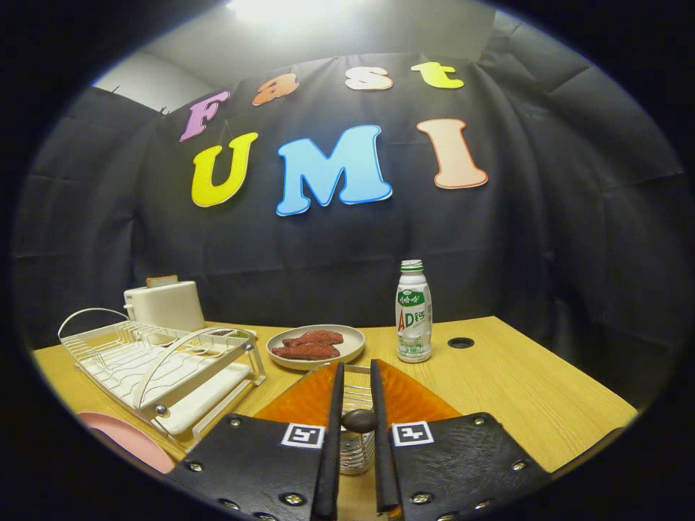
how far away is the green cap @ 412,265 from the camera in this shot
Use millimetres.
360
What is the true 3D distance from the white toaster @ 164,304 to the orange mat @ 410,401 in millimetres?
621
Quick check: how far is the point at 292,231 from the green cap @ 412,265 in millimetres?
412
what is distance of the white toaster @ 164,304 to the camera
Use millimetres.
459
